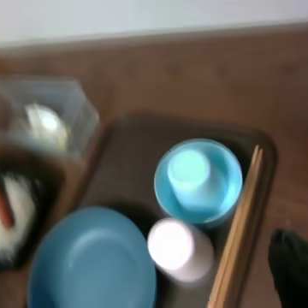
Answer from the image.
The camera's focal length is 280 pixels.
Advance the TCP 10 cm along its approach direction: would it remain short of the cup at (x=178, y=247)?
yes
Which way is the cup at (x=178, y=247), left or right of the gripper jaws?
right
